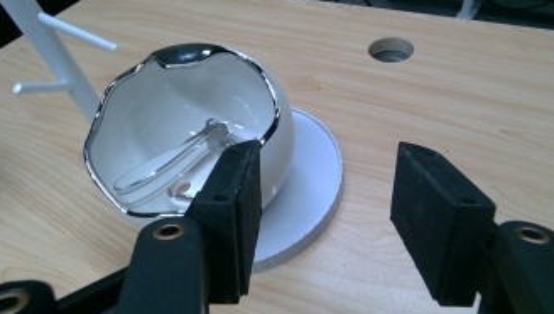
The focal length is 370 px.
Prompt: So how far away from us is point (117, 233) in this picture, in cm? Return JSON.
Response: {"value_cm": 30.3}

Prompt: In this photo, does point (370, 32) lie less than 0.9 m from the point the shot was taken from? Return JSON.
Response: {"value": true}

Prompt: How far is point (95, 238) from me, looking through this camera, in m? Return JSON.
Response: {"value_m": 0.304}

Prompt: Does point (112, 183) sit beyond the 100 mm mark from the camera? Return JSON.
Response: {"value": true}

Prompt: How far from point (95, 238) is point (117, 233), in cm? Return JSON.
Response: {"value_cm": 1.8}

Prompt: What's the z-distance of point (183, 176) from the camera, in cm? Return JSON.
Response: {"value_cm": 26.9}

